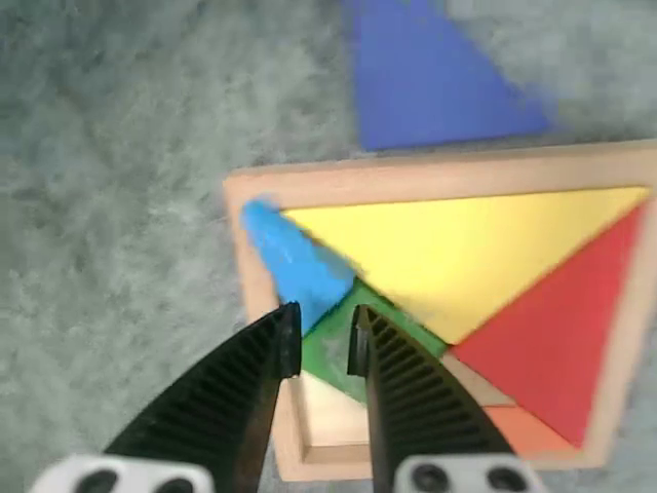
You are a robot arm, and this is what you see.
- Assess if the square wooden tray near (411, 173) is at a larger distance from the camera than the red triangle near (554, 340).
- no
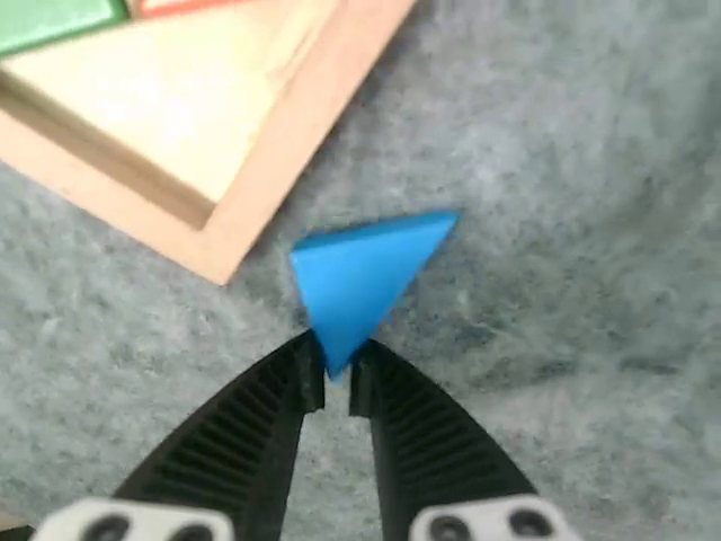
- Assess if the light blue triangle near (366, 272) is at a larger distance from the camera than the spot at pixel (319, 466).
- no
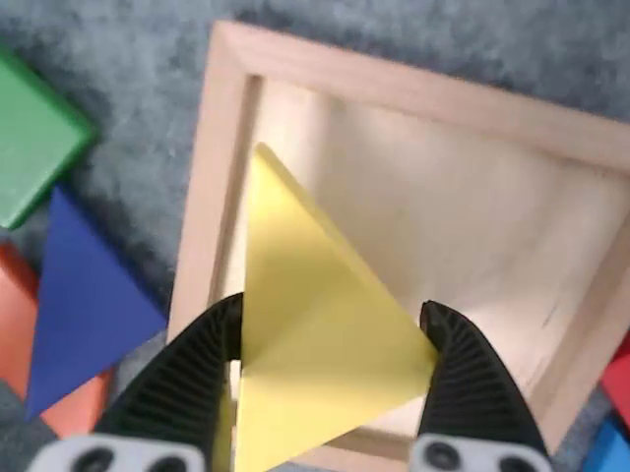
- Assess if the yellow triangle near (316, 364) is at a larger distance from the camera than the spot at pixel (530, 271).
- no
